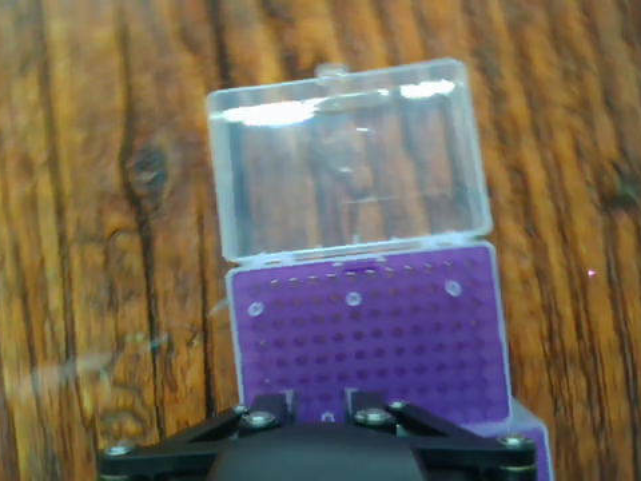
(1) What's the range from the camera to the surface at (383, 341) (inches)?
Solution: About 10.6 in from the camera.
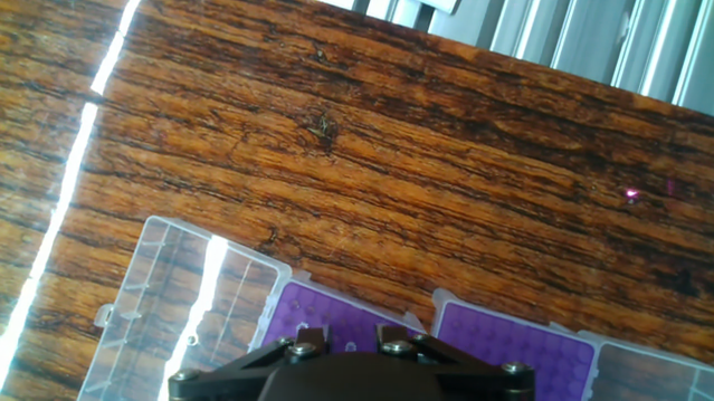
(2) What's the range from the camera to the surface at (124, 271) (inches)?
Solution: About 12.4 in from the camera.
